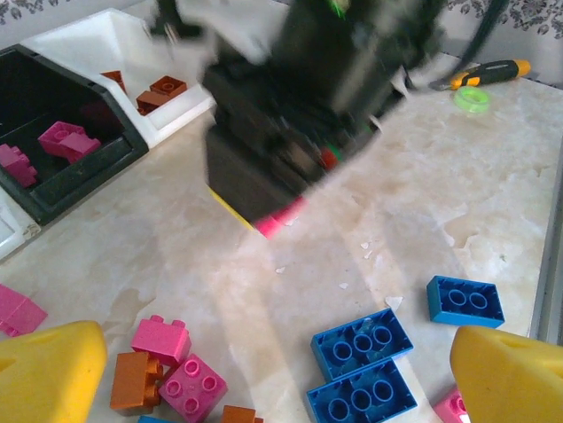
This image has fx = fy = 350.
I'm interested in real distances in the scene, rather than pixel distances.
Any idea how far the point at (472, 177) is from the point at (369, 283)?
0.190 meters.
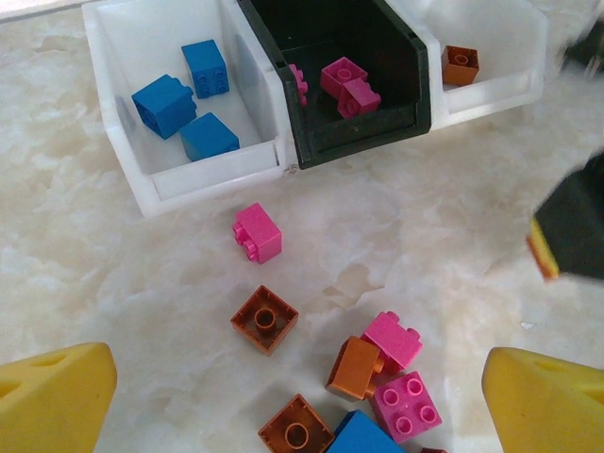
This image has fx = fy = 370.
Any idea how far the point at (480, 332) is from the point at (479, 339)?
0.005 meters.
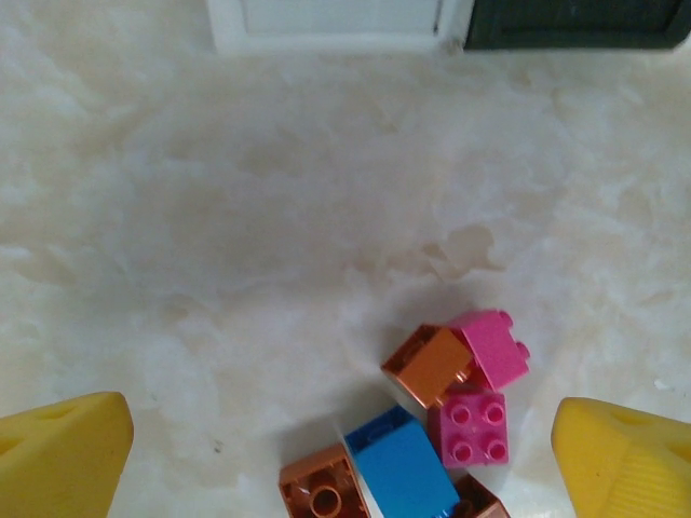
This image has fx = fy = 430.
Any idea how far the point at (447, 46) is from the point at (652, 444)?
0.194 meters.
